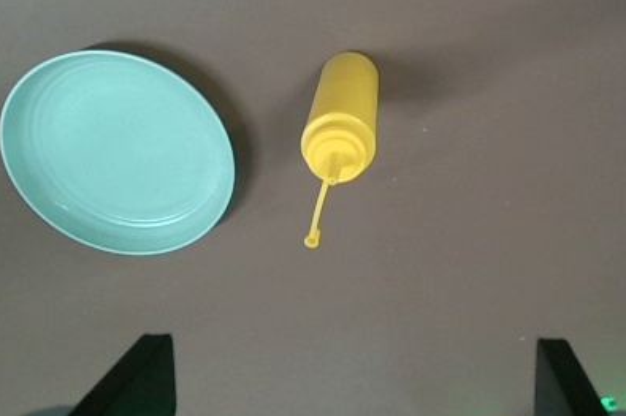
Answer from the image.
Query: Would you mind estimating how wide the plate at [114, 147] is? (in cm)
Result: 20 cm
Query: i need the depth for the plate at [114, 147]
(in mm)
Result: 540 mm
